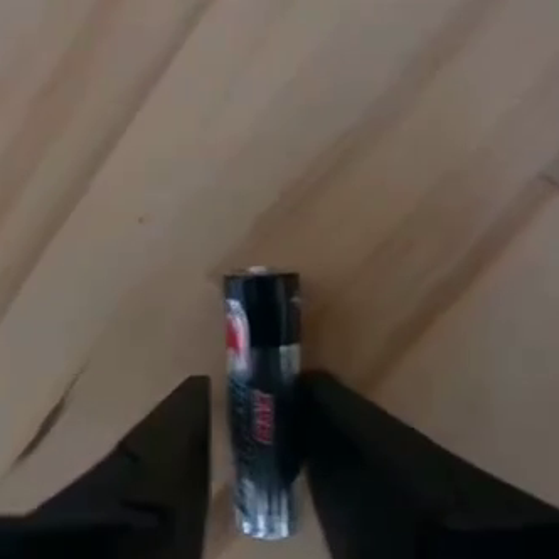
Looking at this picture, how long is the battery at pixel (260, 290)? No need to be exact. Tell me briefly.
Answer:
Physically, the battery at pixel (260, 290) is about 2 in in length.
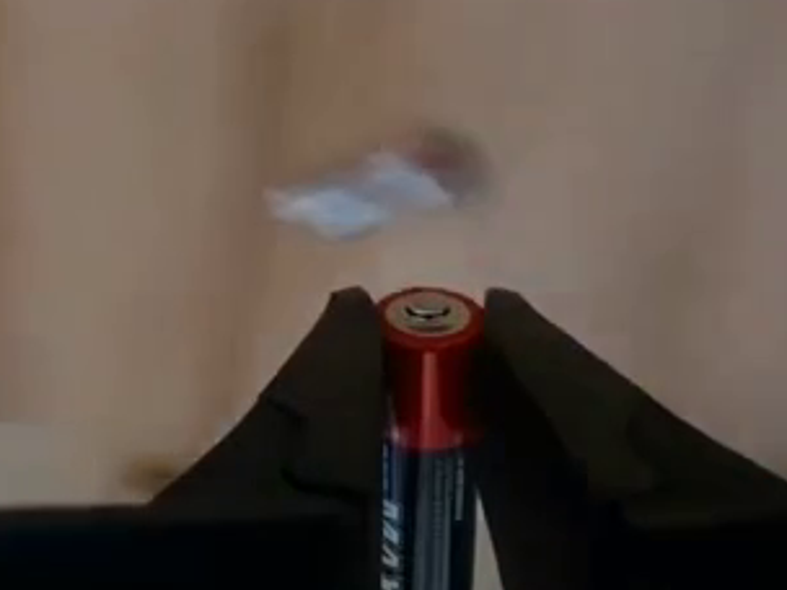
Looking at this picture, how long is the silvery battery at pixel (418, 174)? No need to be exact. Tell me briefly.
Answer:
Physically, the silvery battery at pixel (418, 174) is about 2 in in length.
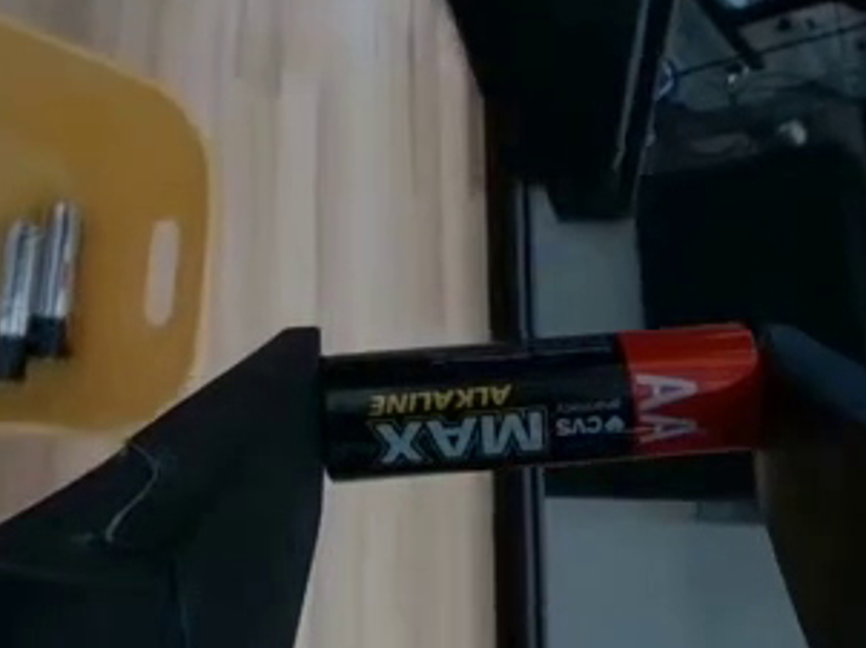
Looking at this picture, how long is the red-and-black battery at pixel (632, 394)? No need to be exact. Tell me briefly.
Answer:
Physically, the red-and-black battery at pixel (632, 394) is about 2 in in length.
